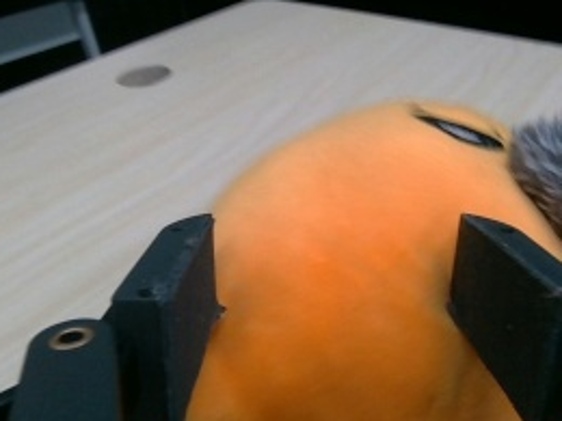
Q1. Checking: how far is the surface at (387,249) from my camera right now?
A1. Depth: 10 cm.

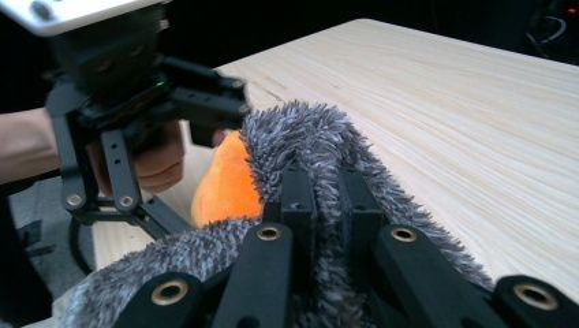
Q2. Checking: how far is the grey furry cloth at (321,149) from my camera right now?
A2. Depth: 11 cm.

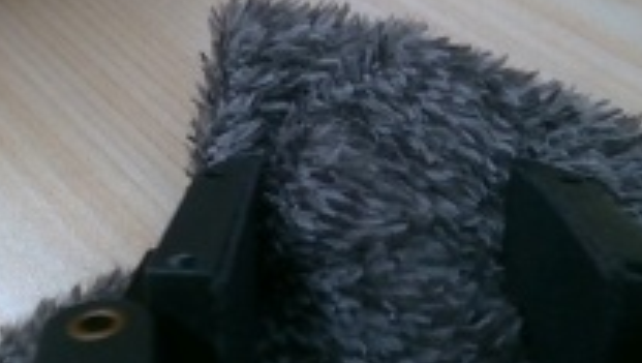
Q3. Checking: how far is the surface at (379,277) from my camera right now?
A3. Depth: 9 cm.

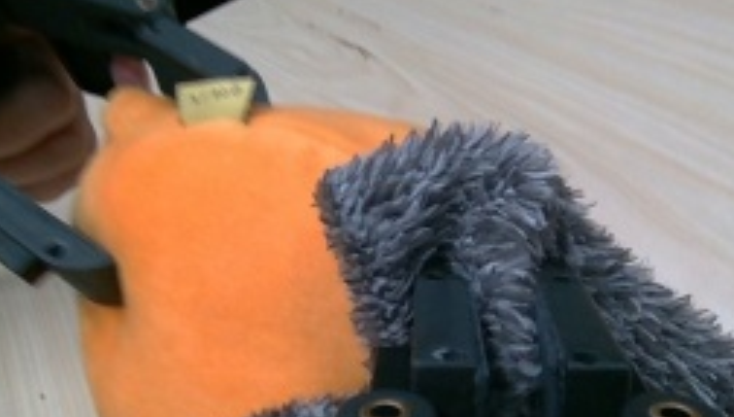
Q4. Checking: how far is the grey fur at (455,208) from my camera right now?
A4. Depth: 11 cm.

